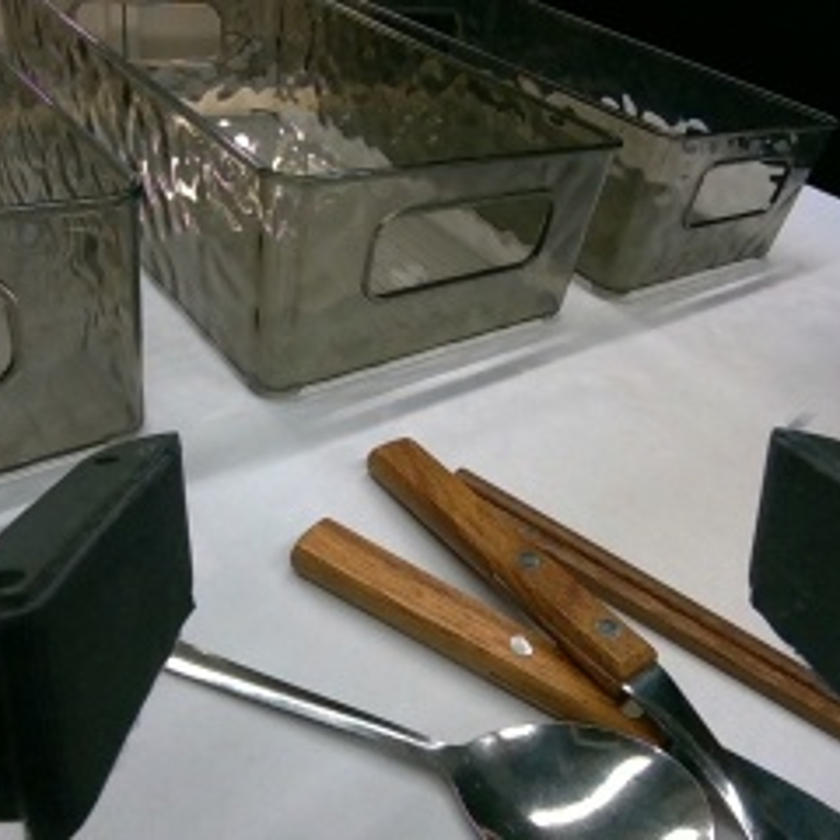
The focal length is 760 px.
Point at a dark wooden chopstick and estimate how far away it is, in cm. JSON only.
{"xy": [708, 638], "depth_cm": 19.7}
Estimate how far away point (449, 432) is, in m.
0.255
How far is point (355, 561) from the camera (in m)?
0.190
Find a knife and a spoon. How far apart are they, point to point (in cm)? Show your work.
Knife: at (610, 652), depth: about 17.0 cm
Spoon: at (551, 778), depth: about 15.6 cm
Difference across the image: about 2.7 cm
Depth difference = 17.0 - 15.6 = 1.4 cm
Straight-line distance = sqrt(difference across the image^2 + depth difference^2) = sqrt(2.7^2 + 1.4^2) = 3.0 cm
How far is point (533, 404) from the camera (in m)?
0.278
